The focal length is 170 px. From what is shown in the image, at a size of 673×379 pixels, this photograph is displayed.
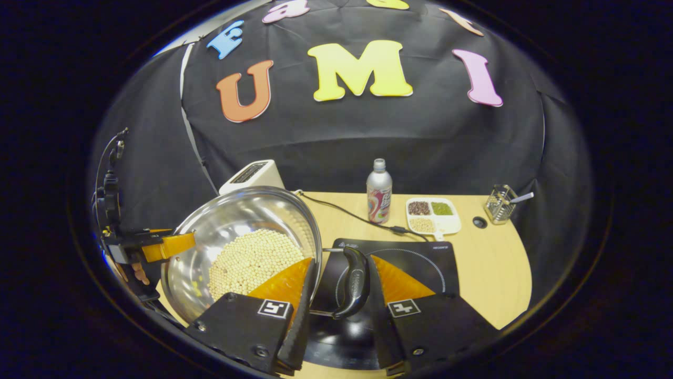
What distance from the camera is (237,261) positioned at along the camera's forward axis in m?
0.213

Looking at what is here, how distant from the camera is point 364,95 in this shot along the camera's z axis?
512 millimetres

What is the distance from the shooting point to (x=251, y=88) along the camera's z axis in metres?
0.514

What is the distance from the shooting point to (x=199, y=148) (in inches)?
24.29

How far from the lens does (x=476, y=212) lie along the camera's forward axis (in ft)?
1.348

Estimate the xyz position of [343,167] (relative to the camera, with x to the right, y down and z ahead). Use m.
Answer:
(0.022, -0.121, 0.685)

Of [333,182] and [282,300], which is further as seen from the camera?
[333,182]

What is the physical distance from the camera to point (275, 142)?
0.662m

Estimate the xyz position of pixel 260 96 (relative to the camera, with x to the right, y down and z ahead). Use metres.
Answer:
(-0.322, -0.459, 0.540)

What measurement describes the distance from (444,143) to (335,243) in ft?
1.832

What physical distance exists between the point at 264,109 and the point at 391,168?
1.962ft

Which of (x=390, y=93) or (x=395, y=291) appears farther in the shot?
(x=390, y=93)

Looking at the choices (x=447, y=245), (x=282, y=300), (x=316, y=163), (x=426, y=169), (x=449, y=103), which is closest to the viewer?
(x=282, y=300)

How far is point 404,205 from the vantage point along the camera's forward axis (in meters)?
0.515

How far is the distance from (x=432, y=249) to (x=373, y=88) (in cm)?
59.9

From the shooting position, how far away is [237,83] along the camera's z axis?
0.486 meters

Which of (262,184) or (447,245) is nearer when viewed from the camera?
(447,245)

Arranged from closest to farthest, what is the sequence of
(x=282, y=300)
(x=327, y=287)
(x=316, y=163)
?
(x=282, y=300), (x=327, y=287), (x=316, y=163)

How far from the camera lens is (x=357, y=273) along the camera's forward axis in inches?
4.69

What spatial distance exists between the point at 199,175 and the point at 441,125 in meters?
1.158

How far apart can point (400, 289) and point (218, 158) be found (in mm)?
896

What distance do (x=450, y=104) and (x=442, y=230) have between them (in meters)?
0.499

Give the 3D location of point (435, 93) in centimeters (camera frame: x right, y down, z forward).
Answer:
(34.9, -40.3, 42.9)
